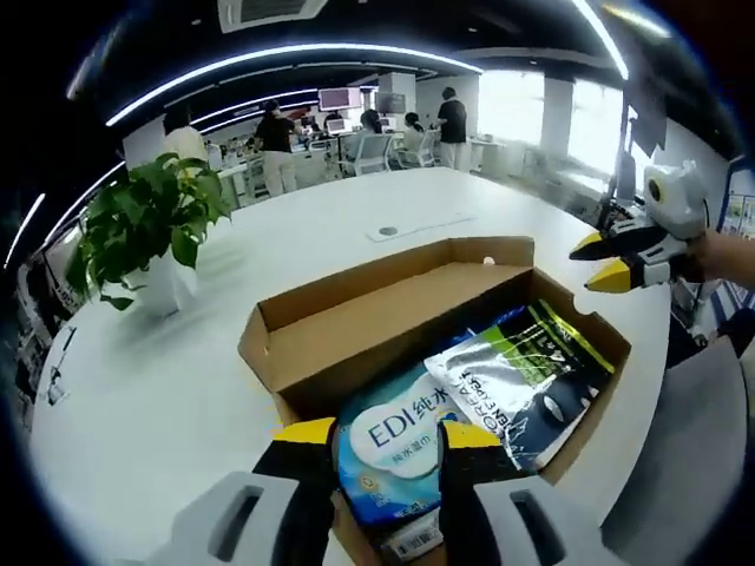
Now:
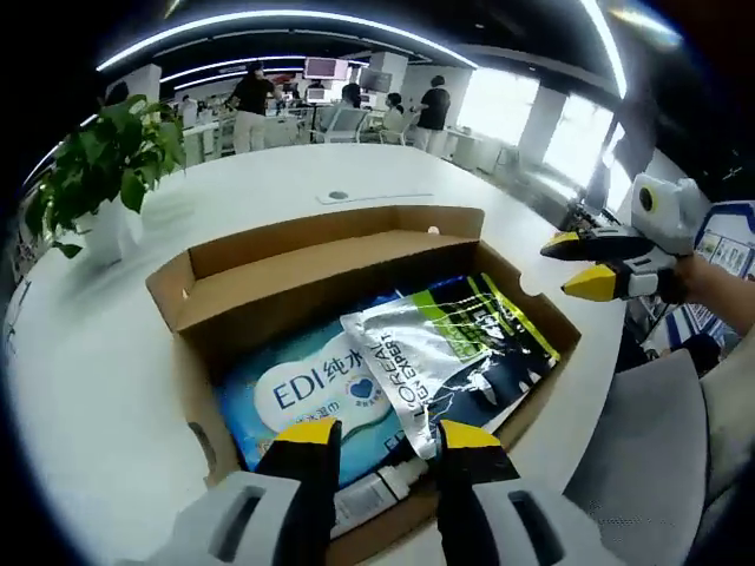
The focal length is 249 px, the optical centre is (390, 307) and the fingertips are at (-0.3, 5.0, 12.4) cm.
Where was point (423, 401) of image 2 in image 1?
[504, 427]
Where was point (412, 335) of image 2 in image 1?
[488, 369]
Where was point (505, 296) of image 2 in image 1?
[562, 319]
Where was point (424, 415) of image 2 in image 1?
[505, 439]
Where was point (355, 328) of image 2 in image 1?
[438, 369]
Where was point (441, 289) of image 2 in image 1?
[507, 322]
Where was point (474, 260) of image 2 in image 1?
[531, 287]
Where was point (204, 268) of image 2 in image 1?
[276, 321]
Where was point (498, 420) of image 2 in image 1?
[565, 435]
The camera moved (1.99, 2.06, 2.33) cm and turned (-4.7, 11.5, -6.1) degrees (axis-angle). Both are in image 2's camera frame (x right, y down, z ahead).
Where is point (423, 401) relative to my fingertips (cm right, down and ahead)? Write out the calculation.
In image 1: (504, 427)
Lens distortion: too large to triangulate
Estimated depth ≈ 14.4 cm
Right of the camera ≈ 2.1 cm
Down from the camera ≈ 5.7 cm
From the fingertips = (right, down, depth) - fingertips = (2.1, 5.7, 14.4) - (-0.3, 5.0, 12.4) = (2.4, 0.7, 2.0) cm
If I closed now, would that point be between the fingertips? no
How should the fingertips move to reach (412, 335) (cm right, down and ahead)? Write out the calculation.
In image 1: (488, 369)
Lens distortion: too large to triangulate
Estimated depth ≈ 18.1 cm
Right of the camera = (x - centre x) · depth / focal length = (412 - 390) · 18.1 / 249 = 1.6 cm
Down from the camera = (y - centre y) · depth / focal length = (335 - 307) · 18.1 / 249 = 2.0 cm
From the fingertips = (right, down, depth) - fingertips = (1.6, 2.0, 18.1) - (-0.3, 5.0, 12.4) = (1.9, -3.0, 5.7) cm
If I closed now, would that point be between the fingertips? no
